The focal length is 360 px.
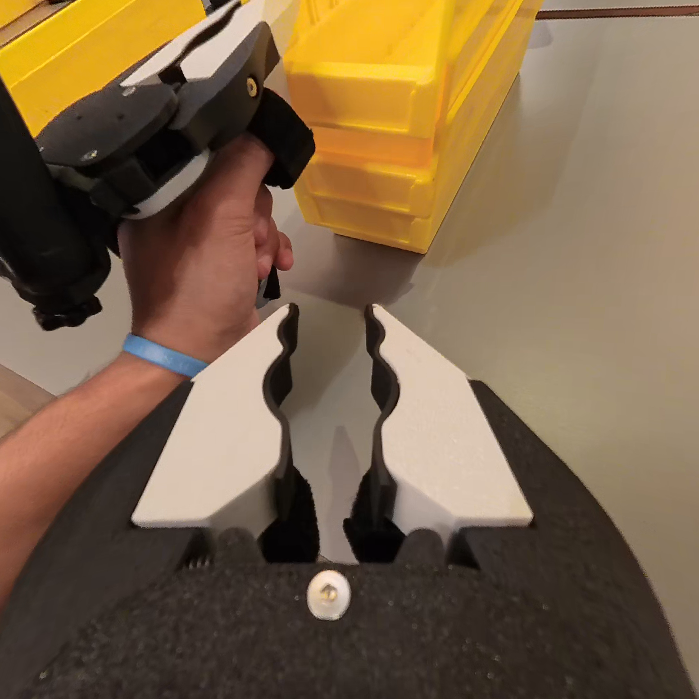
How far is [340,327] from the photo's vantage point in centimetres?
25.1

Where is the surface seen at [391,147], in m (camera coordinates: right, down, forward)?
(0.022, -0.107, 0.192)

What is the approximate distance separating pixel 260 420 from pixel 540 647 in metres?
0.060

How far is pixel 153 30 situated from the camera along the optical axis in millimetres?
395

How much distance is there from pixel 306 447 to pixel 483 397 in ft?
0.469

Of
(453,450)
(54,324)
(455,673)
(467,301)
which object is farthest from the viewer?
(467,301)

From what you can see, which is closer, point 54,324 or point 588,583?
point 588,583

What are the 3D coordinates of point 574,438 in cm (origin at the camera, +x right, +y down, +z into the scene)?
(11.7, 4.6, 19.5)

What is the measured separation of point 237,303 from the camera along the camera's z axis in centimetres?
16.7

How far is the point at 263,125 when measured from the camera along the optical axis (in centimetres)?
15.6

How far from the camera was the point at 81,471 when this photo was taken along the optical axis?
0.142m

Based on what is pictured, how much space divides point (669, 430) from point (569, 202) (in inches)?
6.79

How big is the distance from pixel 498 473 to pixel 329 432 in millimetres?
152

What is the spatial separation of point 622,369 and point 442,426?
0.599 feet

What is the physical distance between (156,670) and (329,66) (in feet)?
0.721

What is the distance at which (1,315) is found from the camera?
0.309 m

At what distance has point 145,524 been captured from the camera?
0.061 meters

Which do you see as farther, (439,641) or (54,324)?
(54,324)

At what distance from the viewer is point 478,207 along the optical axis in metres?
0.287

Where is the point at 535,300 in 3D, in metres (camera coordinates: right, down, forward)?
(0.119, -0.032, 0.239)

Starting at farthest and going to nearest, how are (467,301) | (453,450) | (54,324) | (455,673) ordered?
(467,301) > (54,324) > (453,450) > (455,673)

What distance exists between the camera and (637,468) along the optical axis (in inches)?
7.22

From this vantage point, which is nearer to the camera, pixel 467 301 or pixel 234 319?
pixel 234 319
